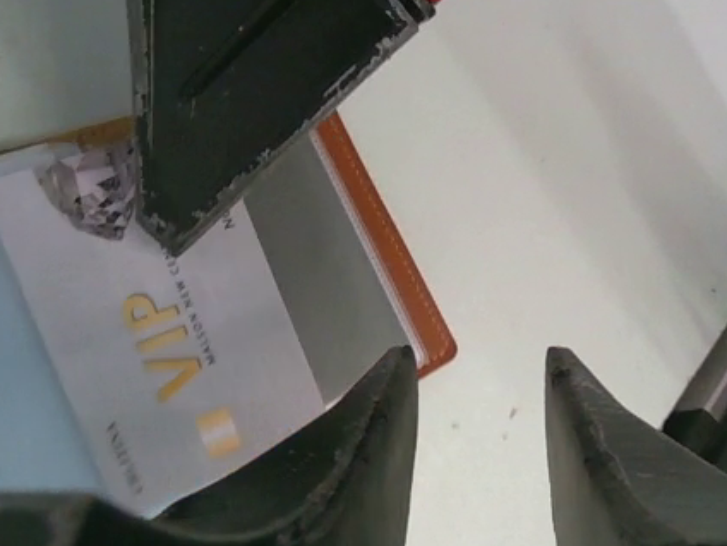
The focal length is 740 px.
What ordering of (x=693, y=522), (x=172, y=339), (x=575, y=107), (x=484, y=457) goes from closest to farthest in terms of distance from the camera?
(x=693, y=522) < (x=172, y=339) < (x=484, y=457) < (x=575, y=107)

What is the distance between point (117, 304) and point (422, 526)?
0.11m

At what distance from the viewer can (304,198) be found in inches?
8.78

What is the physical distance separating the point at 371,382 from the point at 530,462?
15.2cm

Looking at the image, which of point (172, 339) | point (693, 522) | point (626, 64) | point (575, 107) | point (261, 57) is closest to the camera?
point (693, 522)

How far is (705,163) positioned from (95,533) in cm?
35.2

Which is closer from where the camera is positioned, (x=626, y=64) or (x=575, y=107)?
(x=575, y=107)

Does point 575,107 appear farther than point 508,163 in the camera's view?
Yes

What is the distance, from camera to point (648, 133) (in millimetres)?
317

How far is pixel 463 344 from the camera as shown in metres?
0.25

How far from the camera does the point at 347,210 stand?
0.23m

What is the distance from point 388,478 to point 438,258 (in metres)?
0.16

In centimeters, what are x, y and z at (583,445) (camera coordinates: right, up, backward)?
(2.8, -2.2, -8.9)

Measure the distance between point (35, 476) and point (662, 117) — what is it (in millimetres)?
281

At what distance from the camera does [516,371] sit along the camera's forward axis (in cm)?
25.9

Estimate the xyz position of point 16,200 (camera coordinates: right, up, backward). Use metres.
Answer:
(-0.079, 0.017, -0.186)

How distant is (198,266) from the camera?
0.664ft

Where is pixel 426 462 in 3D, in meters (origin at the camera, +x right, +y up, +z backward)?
(0.020, -0.061, -0.235)

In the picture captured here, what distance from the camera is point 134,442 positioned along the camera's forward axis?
0.19m

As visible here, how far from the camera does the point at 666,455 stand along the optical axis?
0.278ft

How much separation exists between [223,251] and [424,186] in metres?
0.08

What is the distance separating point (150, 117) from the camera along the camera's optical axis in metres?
0.17

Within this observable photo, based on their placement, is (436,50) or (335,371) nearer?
(335,371)
